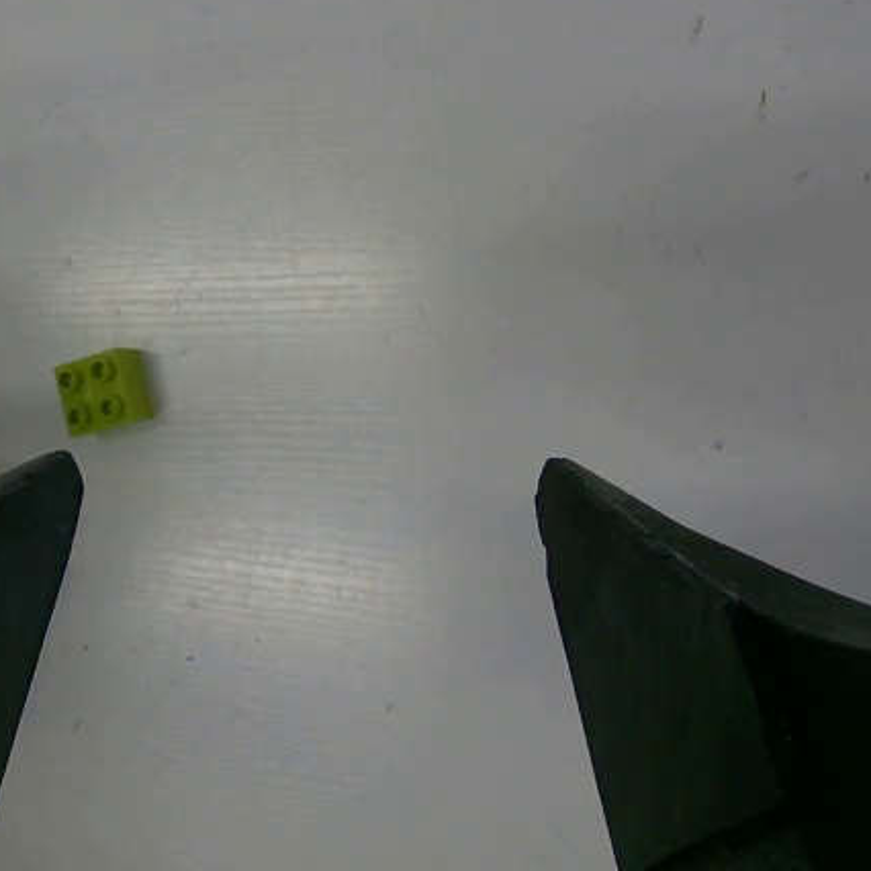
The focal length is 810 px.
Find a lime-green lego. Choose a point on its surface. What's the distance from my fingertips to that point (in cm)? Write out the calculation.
Where the fingertips would meet: at (303, 476), depth ~ 14.9 cm
Lime-green lego: at (101, 389), depth ~ 33.6 cm
Forward = object depth - fingertip depth = 33.6 - 14.9 = 18.7 cm
Right of the fingertips ~ -9.2 cm
Down from the fingertips ~ -1.3 cm
Distance = sqrt(forward**2 + right**2 + down**2) = sqrt(18.7**2 + (-9.2)**2 + (-1.3)**2) = 20.9 cm
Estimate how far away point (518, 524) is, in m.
0.308
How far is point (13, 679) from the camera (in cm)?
12.3
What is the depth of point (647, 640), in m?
0.096
